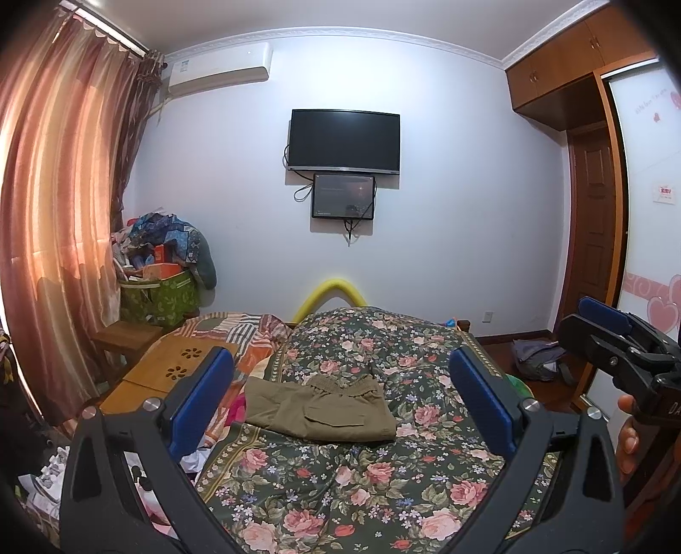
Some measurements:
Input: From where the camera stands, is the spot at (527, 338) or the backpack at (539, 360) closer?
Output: The backpack at (539, 360)
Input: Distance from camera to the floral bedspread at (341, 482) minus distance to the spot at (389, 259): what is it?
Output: Approx. -1.45 metres
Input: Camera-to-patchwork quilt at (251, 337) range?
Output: Approx. 1.10 metres
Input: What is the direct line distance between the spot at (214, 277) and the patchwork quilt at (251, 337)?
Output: Approx. 0.82 metres
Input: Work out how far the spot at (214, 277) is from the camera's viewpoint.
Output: Approx. 1.70 metres
